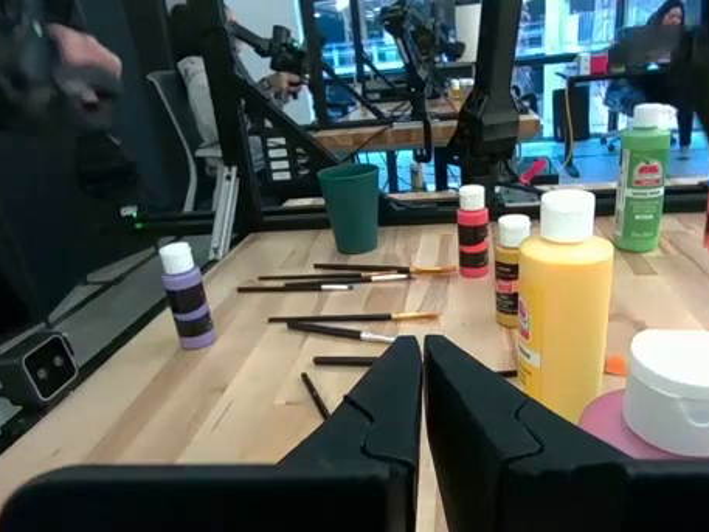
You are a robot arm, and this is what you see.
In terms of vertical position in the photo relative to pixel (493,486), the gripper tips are further up.
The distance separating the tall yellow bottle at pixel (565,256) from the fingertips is 0.174 metres.
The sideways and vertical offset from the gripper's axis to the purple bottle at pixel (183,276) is 0.192 metres left and 0.104 metres down.
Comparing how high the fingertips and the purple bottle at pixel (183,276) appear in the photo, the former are lower.
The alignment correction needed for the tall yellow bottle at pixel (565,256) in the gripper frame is 0.083 metres right and 0.025 metres down.
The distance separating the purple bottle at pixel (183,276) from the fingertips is 0.397 metres.
